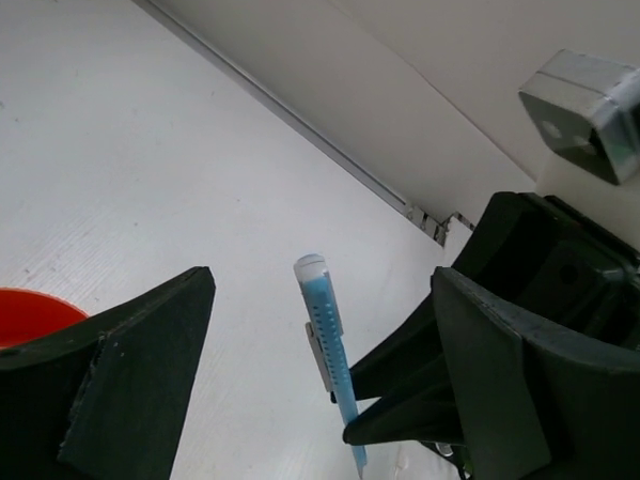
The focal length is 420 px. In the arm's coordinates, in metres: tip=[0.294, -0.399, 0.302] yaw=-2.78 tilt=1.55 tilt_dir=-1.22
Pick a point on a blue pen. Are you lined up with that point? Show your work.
Blue pen: pixel (325, 327)
Where the gripper would land if lowered straight down: (153, 430)
Offset right in the picture ≈ 0.004 m
Offset up in the picture ≈ -0.018 m (as if seen from straight overhead; perspective puts the point's pixel above the landing spot)
Picture right, in the arm's axes = (cos(yaw), sin(yaw)) = (cos(-2.78), sin(-2.78)) = (-0.935, -0.354)
Picture up, in the arm's axes = (-sin(yaw), cos(yaw)) = (0.354, -0.935)
Move = offset right · picture right + offset up · picture up = 0.004 · (-0.935, -0.354) + (-0.018) · (0.354, -0.935) = (-0.010, 0.015) m
Target = tip + move = (0.294, -0.399) + (-0.010, 0.015) = (0.284, -0.384) m
Distance to move = √((-0.010)² + 0.015²) = 0.018 m
Lined up (within 0.02 m)? 0.018 < 0.02, so yes
